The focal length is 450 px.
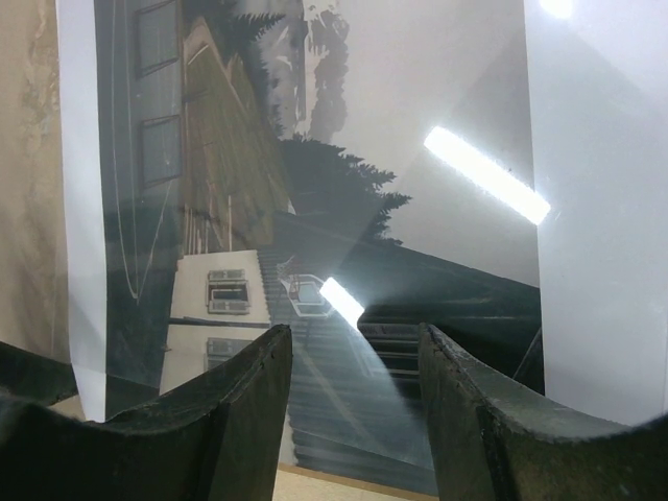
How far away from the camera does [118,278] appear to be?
0.248 meters

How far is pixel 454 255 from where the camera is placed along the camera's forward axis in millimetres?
144

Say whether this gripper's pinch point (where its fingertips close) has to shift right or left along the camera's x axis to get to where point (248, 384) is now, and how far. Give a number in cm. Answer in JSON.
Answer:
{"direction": "left", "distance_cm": 2.4}

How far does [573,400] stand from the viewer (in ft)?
0.410

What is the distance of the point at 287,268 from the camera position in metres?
0.182

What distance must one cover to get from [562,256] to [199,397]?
10.3 centimetres

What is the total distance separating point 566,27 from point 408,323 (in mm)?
101

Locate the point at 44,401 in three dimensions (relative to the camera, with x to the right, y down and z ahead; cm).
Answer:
(-16.6, 8.6, 26.5)

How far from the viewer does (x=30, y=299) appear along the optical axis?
0.310 metres

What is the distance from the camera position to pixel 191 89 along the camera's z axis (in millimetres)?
214

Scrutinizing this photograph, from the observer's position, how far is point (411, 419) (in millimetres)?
153

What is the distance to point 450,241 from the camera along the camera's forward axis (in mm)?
145

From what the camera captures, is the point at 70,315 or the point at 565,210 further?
the point at 70,315

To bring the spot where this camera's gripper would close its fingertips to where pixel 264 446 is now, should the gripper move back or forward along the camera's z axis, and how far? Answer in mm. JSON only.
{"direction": "back", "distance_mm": 43}

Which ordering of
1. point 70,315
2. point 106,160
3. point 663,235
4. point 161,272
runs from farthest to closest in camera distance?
point 70,315 → point 106,160 → point 161,272 → point 663,235

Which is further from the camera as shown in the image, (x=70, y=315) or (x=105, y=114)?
(x=70, y=315)

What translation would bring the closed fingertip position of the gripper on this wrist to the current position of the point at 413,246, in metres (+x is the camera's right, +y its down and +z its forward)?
(0.021, -0.029, 0.005)

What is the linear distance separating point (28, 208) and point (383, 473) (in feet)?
0.939

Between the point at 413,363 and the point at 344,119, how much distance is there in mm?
91

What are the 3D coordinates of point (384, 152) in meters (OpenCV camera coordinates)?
(0.018, -0.034, 0.158)

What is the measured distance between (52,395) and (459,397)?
26.6 cm

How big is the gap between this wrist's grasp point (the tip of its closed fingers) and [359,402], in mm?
32

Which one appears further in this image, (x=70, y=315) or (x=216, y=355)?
(x=70, y=315)

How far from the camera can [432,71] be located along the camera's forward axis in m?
0.148

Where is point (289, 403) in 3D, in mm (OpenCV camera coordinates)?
(-18, 61, 182)

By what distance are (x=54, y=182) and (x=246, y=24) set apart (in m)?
0.173

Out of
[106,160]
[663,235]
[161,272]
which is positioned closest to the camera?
[663,235]
